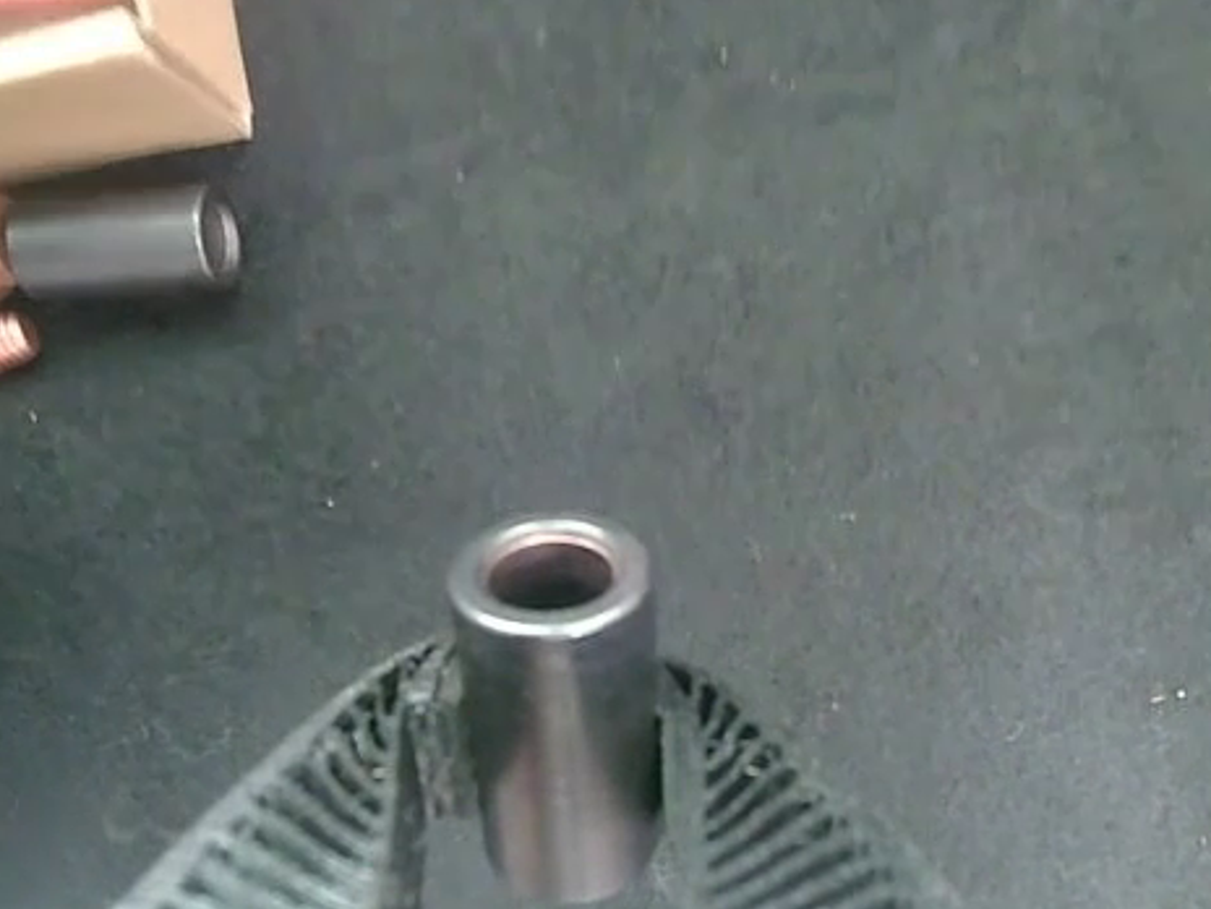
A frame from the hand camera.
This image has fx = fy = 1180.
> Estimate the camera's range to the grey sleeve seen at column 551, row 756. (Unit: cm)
approx. 11.3 centimetres
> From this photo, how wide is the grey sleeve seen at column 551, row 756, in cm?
approx. 1.9 centimetres
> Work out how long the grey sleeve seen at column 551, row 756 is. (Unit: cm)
approx. 4.1 centimetres
